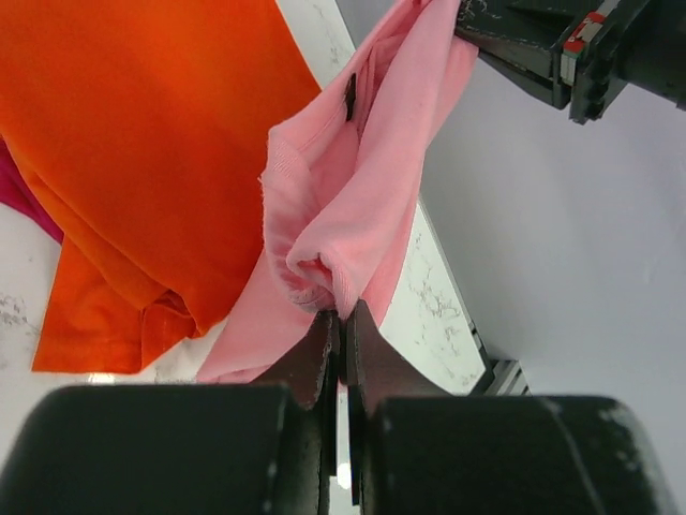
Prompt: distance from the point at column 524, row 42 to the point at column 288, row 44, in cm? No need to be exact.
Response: 18 cm

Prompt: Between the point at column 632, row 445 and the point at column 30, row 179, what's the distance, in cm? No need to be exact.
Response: 26 cm

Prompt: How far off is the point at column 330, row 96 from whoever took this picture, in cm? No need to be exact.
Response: 21 cm

